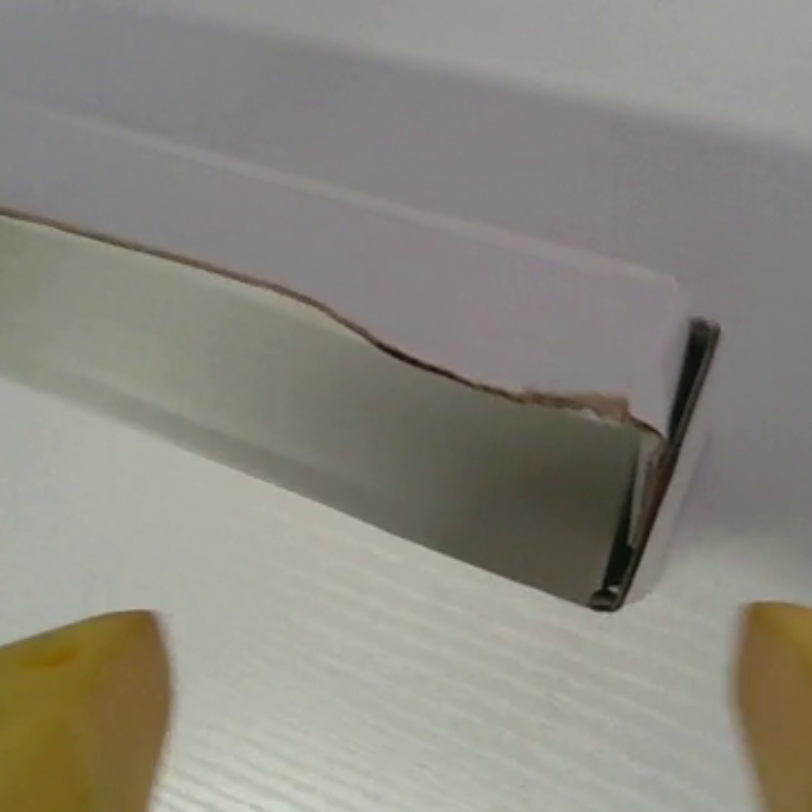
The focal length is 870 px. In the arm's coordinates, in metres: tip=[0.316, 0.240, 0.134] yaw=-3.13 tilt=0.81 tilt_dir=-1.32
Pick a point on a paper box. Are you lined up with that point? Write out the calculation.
Paper box: at (325, 390)
Where the gripper would land if lowered straight down: (572, 632)
Offset right in the image ≈ -0.061 m
Offset up in the image ≈ 0.061 m
Image right, in the arm's axes = (cos(yaw), sin(yaw)) = (cos(-3.13), sin(-3.13)) = (-1.000, -0.012)
Image up, in the arm's axes = (-sin(yaw), cos(yaw)) = (0.012, -1.000)
Move = offset right * image right + offset up * image up = -0.061 * (-1.000, -0.012) + 0.061 * (0.012, -1.000) = (0.062, -0.060) m
Target = tip + move = (0.316, 0.240) + (0.062, -0.060) = (0.378, 0.180) m
Length of the move = sqrt(0.062^2 + (-0.060)^2) = 0.086 m
Lined up (within 0.02 m)? 0.086 >= 0.02, so no
